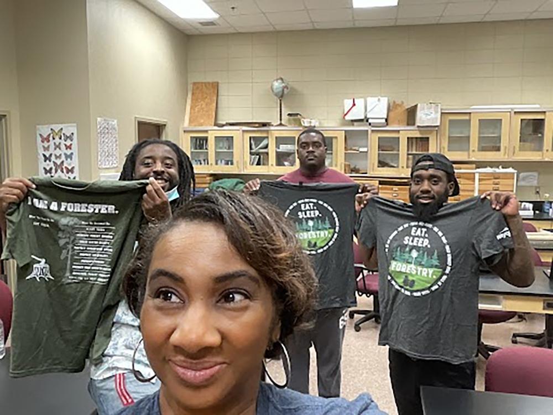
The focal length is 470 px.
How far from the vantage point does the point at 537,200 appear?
585 cm

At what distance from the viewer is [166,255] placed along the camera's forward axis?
806 millimetres

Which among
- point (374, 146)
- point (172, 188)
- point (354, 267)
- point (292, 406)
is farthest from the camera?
point (374, 146)

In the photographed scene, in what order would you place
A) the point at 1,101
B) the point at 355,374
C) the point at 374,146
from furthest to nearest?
the point at 374,146
the point at 1,101
the point at 355,374

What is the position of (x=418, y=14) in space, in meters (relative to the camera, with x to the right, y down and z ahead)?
(1.65, -2.23, 5.43)

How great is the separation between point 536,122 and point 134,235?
5287 millimetres

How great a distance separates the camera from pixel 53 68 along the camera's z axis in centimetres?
421

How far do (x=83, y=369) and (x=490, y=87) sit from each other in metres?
5.69

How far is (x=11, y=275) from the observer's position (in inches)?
169

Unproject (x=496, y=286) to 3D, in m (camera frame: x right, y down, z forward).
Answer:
(1.45, 0.52, 3.11)

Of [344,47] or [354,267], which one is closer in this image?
[354,267]

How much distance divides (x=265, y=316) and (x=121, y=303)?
1004mm

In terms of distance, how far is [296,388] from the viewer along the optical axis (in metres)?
2.67

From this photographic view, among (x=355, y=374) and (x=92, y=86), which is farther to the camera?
(x=92, y=86)

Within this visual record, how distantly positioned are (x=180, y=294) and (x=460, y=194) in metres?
5.23

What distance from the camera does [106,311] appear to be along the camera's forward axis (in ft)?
5.53

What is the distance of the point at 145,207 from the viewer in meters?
1.66

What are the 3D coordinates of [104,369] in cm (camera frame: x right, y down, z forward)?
(-53, 50, 144)

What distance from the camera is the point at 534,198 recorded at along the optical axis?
5.87 meters

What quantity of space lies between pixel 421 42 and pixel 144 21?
334cm

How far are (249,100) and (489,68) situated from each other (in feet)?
10.0

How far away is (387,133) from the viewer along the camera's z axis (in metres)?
5.72

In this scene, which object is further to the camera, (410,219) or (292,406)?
(410,219)
